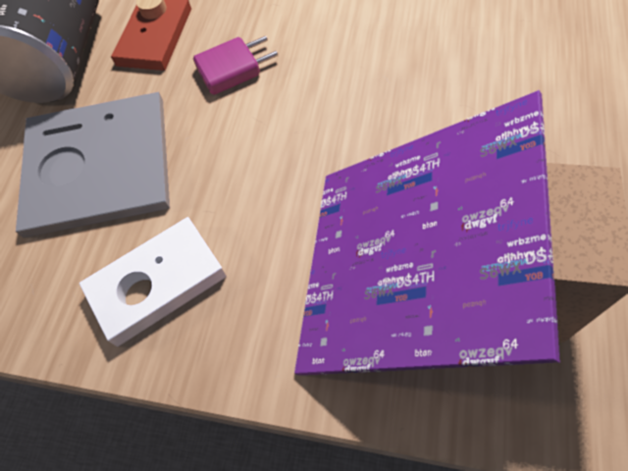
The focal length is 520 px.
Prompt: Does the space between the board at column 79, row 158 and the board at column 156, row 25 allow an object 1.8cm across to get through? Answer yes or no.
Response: Yes

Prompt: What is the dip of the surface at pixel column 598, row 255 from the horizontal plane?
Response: 0°

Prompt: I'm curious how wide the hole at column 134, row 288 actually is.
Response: 2.2cm

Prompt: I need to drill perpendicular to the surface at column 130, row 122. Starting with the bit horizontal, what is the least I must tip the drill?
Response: 90°

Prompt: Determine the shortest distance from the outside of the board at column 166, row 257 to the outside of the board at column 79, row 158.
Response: 2.2cm

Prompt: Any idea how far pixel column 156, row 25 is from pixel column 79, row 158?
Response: 13.2cm

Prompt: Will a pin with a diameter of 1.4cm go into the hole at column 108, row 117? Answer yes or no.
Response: No

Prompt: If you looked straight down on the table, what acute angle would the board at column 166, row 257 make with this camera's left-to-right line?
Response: 35°

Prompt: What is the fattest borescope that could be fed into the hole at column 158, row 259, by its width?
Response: 0.5cm

